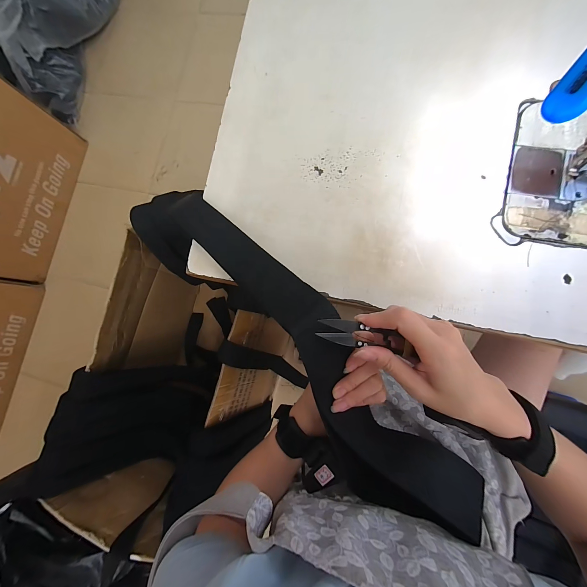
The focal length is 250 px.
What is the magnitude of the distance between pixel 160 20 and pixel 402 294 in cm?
185.2

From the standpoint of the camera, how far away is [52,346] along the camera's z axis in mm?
1289

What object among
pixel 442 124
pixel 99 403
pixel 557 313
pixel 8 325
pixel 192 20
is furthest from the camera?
pixel 192 20

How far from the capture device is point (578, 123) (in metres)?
0.303

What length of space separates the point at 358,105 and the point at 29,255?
153.1cm

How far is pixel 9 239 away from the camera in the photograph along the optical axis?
1.075 meters

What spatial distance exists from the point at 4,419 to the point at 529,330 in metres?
1.906

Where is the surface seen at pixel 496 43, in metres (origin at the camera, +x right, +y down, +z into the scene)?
(0.265, -0.326, 0.327)

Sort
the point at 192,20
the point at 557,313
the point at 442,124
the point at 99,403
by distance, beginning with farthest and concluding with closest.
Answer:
1. the point at 192,20
2. the point at 99,403
3. the point at 442,124
4. the point at 557,313

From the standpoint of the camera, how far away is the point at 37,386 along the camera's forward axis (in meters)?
1.264

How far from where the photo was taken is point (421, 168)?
33.3 cm

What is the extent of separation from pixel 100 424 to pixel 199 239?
0.648 metres

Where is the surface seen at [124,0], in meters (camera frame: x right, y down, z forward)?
(-0.879, -1.521, 1.304)

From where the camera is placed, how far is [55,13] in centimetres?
114.6

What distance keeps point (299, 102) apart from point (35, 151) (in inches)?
54.67

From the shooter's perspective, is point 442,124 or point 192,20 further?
point 192,20

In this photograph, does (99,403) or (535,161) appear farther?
(99,403)

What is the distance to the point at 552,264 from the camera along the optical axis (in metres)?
0.299

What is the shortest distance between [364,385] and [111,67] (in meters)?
1.907

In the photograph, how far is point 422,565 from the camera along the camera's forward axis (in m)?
0.191

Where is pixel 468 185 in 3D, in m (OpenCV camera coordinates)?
(0.225, -0.139, 0.323)

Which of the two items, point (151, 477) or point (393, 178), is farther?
point (151, 477)

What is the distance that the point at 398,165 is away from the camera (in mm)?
337
